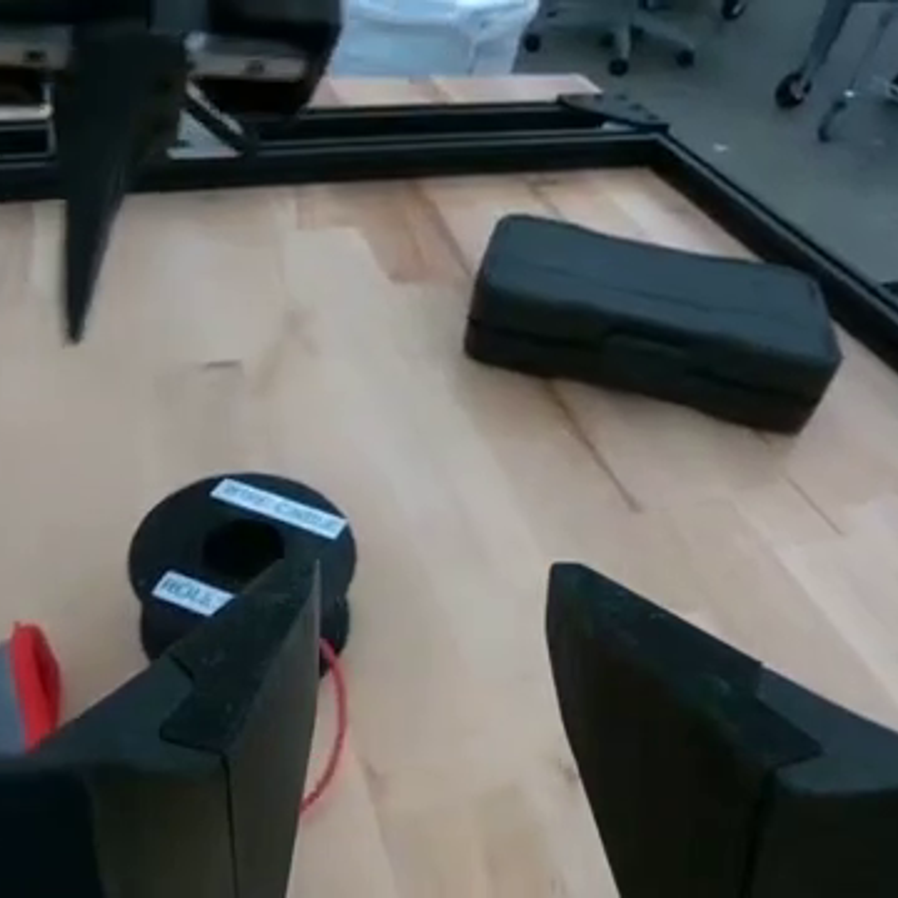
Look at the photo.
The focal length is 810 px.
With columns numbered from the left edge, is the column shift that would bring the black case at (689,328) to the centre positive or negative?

negative

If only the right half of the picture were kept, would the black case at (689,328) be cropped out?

no

